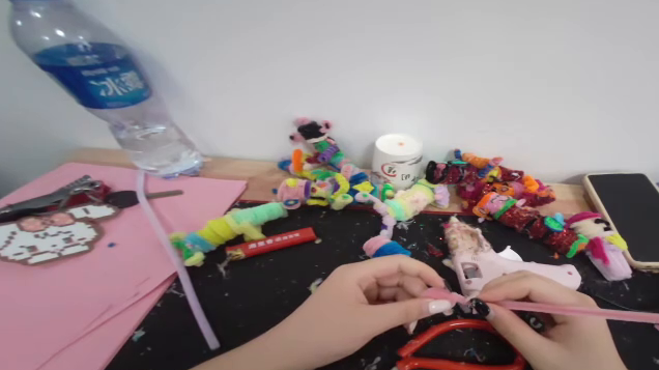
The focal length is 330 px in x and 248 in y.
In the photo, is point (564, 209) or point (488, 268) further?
point (564, 209)

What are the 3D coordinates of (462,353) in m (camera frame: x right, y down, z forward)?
(0.101, 0.175, 0.230)

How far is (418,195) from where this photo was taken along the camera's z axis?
0.335 m

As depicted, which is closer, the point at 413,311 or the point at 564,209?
the point at 413,311

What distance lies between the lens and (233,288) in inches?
12.37

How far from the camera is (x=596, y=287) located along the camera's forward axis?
0.249 meters

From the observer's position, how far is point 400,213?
0.331m

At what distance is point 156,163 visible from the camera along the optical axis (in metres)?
0.424

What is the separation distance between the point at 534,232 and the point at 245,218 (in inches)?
11.18

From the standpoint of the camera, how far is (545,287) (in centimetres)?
17.4

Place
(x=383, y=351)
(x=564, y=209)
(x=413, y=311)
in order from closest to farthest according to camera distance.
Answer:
(x=413, y=311) < (x=383, y=351) < (x=564, y=209)

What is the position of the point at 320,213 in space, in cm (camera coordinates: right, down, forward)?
(-0.6, 4.1, 37.2)

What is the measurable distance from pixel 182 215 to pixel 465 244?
0.289m

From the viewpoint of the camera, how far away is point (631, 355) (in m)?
0.199

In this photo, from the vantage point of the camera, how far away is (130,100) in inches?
13.98

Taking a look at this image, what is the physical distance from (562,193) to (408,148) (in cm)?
22.4

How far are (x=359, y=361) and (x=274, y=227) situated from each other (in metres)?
0.185

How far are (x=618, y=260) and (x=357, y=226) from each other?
263mm

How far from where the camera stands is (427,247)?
313 millimetres

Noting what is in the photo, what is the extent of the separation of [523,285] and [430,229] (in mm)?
152

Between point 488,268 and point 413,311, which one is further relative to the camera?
point 488,268

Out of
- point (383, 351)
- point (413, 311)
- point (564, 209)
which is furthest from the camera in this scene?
point (564, 209)

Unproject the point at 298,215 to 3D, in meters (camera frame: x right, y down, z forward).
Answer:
(-0.029, 0.043, 0.371)
